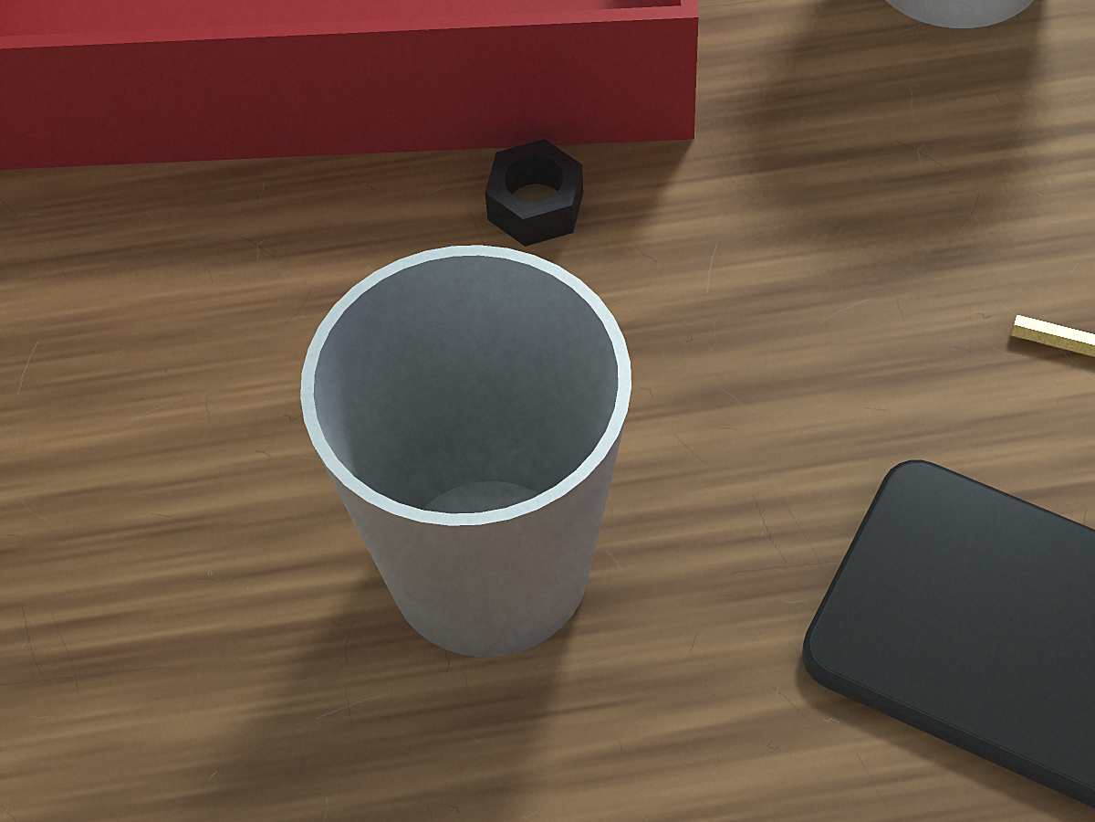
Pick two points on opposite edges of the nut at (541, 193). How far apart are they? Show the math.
Real size ≈ 2.7 cm
Edge pixels: (488, 181), (579, 203)
Apparent size = √((579 − 488)² + (203 − 181)²) = 94 px
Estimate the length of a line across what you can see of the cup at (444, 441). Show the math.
Real size ≈ 7.3 cm
Edge pixels: (302, 408), (611, 481)
Apparent size = √((611 − 302)² + (481 − 408)²) = 318 px
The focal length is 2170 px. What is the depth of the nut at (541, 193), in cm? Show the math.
Depth = focal length × real size ÷ apparent size = 2170 × 2.7 ÷ 94 = 62.3 cm
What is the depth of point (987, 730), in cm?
53.7
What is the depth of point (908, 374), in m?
0.602
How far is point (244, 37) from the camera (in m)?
0.604
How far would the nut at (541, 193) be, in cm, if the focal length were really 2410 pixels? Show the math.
Depth = focal length × real size ÷ apparent size = 2410 × 2.7 ÷ 94 = 69.2 cm
